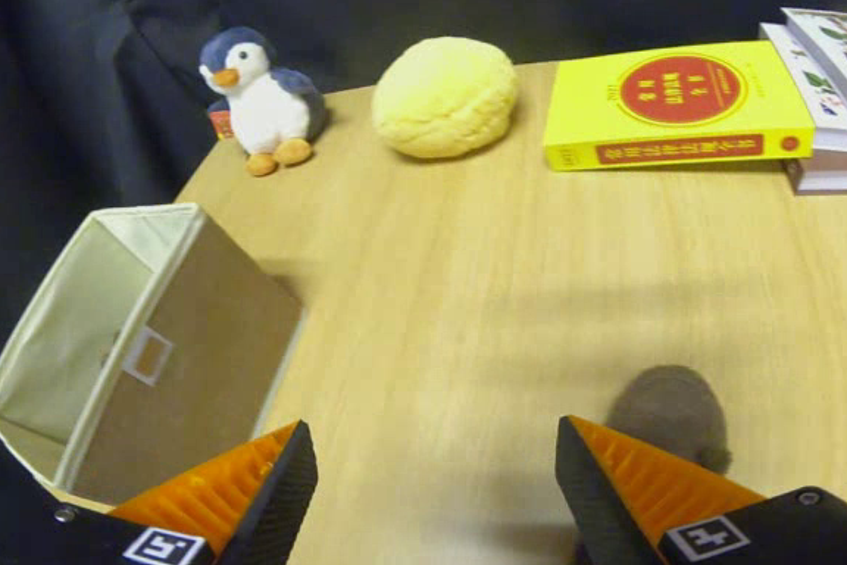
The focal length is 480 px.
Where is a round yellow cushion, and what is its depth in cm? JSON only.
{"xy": [449, 84], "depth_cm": 47.0}
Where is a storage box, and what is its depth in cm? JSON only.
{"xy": [141, 364], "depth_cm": 27.3}
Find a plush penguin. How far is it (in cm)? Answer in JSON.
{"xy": [278, 109], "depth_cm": 60.2}
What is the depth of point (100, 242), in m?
0.417
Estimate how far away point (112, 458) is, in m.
0.233
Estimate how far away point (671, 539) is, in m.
0.065
